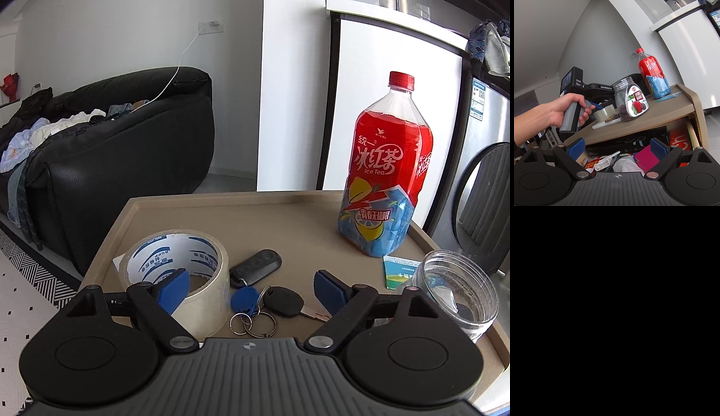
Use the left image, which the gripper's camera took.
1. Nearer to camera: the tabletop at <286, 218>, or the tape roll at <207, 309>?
tape roll
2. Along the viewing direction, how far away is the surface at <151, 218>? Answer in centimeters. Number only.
33.3
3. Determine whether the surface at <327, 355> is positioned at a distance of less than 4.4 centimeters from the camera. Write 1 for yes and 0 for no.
0
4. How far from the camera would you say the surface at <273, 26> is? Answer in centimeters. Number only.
68.7
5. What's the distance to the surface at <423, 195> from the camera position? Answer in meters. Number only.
0.733
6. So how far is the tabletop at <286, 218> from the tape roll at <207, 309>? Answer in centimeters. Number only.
20.3
